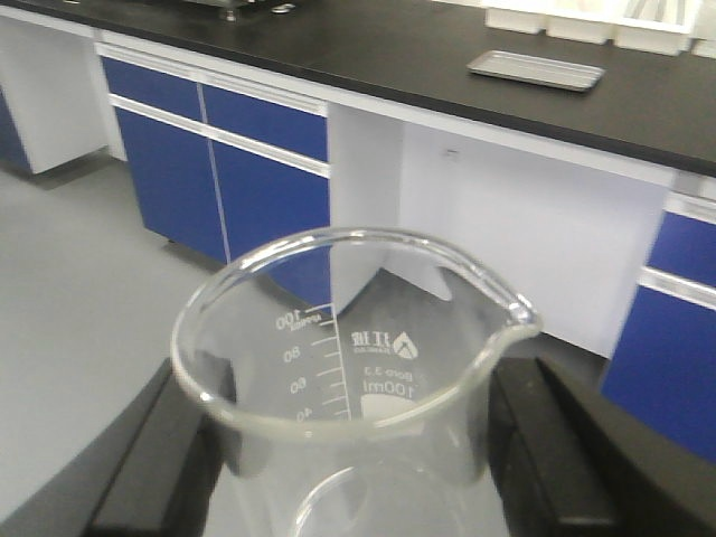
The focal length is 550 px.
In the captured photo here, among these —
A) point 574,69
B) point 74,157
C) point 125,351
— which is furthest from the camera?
point 74,157

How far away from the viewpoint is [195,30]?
1.36 meters

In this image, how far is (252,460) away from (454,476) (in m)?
0.04

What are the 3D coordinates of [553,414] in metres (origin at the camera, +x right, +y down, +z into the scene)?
(0.033, 0.028, 0.095)

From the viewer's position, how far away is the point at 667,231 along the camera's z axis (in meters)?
0.90

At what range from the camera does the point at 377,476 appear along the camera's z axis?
0.312 feet

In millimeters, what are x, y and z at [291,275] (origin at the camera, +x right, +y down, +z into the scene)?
(-16, 6, 132)

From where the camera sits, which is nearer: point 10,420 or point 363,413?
point 363,413

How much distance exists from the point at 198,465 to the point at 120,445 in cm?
1.2

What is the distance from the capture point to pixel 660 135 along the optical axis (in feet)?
2.88

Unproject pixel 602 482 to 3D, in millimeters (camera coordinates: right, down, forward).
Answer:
(36, 34, 82)

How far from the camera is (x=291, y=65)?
3.804 feet

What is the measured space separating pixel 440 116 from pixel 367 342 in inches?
36.31

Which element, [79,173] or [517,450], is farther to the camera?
[79,173]

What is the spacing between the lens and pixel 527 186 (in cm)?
139.1

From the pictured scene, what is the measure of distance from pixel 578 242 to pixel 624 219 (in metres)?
0.12

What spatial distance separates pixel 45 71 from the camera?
2.07m

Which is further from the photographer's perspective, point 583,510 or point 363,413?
point 363,413

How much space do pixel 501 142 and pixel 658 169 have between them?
0.25 m

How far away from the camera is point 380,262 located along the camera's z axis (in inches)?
5.32

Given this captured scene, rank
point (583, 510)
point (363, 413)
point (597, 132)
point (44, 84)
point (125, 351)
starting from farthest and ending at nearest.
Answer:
point (44, 84) → point (125, 351) → point (597, 132) → point (363, 413) → point (583, 510)

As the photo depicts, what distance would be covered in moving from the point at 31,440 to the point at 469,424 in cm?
147.0

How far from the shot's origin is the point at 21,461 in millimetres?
1237
